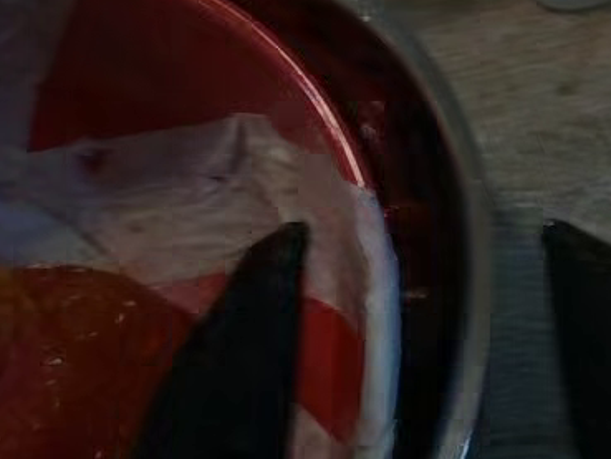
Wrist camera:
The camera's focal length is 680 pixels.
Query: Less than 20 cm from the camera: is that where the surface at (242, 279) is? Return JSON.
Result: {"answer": true}
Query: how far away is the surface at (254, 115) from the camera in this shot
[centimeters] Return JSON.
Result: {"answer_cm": 14.0}
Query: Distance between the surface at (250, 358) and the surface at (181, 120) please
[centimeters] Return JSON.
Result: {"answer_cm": 9.3}
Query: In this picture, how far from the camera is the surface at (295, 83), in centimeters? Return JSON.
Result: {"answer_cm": 12.0}
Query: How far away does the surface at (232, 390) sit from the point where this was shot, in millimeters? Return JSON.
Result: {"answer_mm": 76}
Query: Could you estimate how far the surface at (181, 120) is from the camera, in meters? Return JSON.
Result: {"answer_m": 0.160}
